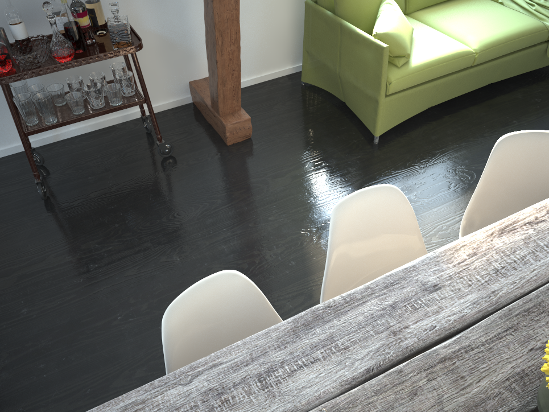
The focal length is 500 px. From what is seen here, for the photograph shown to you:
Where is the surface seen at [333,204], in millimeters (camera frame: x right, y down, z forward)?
(314, -8, 2709)

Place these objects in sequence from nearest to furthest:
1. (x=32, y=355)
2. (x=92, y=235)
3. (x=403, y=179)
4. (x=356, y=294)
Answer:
(x=356, y=294) < (x=32, y=355) < (x=92, y=235) < (x=403, y=179)

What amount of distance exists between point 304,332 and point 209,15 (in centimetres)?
199

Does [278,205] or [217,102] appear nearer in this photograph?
[278,205]

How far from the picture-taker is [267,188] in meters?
2.83

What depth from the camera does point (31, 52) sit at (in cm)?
239

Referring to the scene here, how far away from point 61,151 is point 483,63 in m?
2.73

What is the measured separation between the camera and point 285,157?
3.03 metres

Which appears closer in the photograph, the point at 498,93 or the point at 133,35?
the point at 133,35

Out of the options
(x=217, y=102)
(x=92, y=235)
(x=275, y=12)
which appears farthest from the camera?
(x=275, y=12)

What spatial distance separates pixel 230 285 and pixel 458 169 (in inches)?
77.8

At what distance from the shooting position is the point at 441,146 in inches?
120

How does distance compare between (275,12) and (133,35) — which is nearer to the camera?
(133,35)

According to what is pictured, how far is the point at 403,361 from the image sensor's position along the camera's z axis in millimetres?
1163

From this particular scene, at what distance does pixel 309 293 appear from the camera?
2272 millimetres

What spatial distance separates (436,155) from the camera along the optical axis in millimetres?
2993

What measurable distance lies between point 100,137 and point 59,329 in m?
1.47

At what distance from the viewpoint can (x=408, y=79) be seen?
2.92 meters

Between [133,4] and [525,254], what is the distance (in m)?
2.58

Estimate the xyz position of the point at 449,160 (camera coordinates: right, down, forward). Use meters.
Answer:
(1.02, -0.26, 2.95)

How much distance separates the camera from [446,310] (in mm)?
1242

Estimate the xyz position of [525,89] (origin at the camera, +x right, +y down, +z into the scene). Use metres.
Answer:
(1.74, -0.81, 3.51)

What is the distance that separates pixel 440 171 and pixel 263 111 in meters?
1.24
